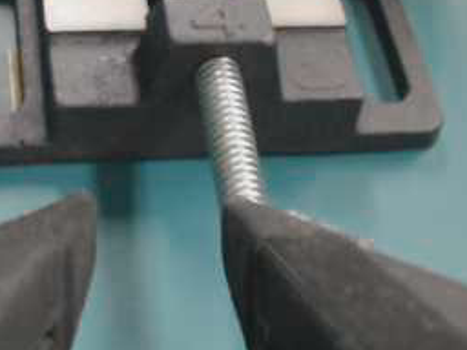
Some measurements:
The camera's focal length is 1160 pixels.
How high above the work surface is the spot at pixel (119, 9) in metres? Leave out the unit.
0.030
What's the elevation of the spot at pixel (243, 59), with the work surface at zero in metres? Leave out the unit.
0.046
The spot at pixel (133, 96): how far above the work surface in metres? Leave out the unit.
0.027
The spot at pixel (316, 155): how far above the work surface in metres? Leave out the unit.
0.000
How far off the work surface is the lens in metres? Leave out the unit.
0.290
